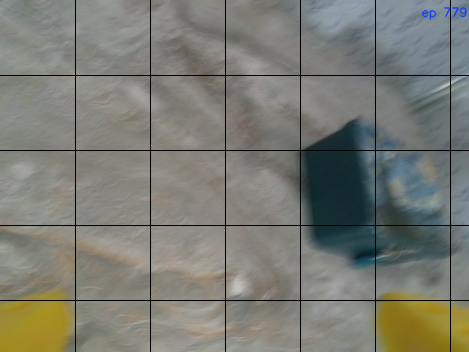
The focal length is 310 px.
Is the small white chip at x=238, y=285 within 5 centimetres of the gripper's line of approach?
No

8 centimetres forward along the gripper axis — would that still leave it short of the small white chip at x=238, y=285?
Yes

